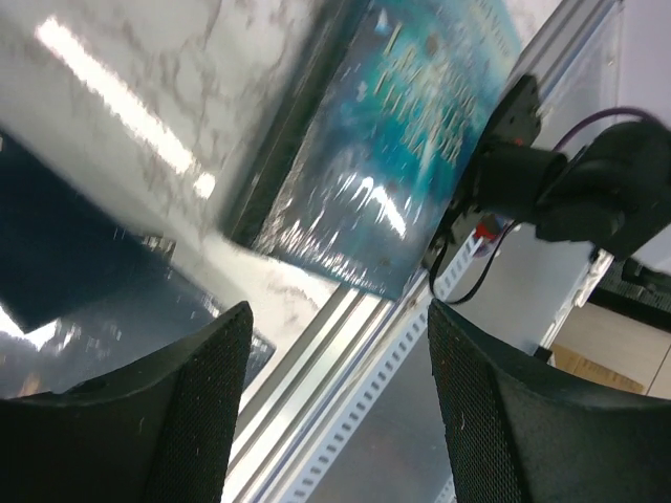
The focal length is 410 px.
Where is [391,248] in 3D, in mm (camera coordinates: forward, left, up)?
(274, -33, 3)

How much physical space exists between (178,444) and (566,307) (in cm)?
82.6

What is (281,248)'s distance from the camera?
21.0 centimetres

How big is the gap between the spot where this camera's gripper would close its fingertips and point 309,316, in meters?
0.14

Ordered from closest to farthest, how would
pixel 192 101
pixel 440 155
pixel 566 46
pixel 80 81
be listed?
1. pixel 80 81
2. pixel 192 101
3. pixel 440 155
4. pixel 566 46

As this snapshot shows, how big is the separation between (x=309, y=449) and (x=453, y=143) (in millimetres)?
264

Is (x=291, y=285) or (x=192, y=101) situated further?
(x=291, y=285)

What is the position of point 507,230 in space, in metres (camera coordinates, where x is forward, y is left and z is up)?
(0.434, -0.176, 0.025)

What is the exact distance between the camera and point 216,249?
216 mm

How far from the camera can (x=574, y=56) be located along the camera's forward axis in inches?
16.80

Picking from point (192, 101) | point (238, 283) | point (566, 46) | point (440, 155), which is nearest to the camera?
point (192, 101)

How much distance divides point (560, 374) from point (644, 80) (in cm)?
61.2

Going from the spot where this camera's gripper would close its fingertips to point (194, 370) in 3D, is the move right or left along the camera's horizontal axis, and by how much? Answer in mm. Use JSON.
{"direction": "left", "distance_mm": 31}

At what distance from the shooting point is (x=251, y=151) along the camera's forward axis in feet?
0.69

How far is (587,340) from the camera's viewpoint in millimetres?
3590

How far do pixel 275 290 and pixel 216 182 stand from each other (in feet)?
0.26

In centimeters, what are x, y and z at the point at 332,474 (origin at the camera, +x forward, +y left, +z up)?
(37.6, 0.8, -20.4)

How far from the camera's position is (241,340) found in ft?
0.43

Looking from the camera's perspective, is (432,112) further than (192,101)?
Yes

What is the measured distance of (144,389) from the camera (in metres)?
0.07

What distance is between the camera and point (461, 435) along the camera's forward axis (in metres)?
0.10

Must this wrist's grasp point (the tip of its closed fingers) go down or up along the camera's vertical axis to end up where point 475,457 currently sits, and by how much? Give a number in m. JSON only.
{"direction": "down", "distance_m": 0.028}

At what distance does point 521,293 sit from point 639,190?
1.105 feet

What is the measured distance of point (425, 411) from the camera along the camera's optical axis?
475 millimetres

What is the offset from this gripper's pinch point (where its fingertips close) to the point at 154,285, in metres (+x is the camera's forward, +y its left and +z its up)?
(0.038, 0.084, 0.004)

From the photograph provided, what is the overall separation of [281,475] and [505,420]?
0.30 metres

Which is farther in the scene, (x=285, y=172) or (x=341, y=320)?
(x=341, y=320)
